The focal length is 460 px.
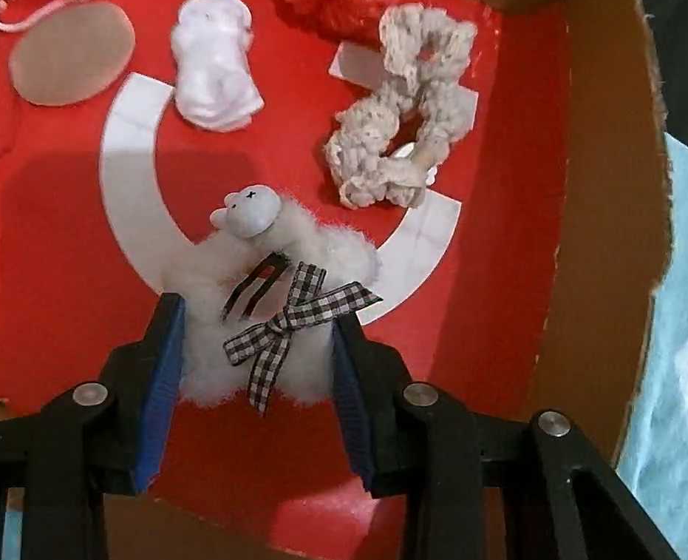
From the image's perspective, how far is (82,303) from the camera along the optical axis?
131 millimetres

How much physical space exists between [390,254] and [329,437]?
0.211 feet

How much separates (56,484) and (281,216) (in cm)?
8.3

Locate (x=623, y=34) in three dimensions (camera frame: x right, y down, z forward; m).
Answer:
(0.103, -0.076, 0.121)

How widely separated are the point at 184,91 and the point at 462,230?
11.2 cm

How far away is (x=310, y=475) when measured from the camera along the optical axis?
0.135 metres

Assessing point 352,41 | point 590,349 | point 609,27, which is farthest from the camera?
point 352,41

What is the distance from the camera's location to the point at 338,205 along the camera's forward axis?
158 mm

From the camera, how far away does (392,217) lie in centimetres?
16.1

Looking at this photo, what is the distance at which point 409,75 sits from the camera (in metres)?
0.142

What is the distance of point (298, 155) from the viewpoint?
159 millimetres

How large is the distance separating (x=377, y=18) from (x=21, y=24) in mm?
157

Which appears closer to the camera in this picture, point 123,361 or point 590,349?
point 123,361

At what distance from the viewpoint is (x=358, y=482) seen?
0.138 metres

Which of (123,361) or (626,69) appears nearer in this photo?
(123,361)

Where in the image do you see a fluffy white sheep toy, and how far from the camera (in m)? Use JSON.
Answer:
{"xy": [276, 304], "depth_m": 0.113}

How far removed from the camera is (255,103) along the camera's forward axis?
5.70 inches

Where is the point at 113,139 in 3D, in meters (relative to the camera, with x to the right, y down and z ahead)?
(-0.082, -0.049, 0.143)
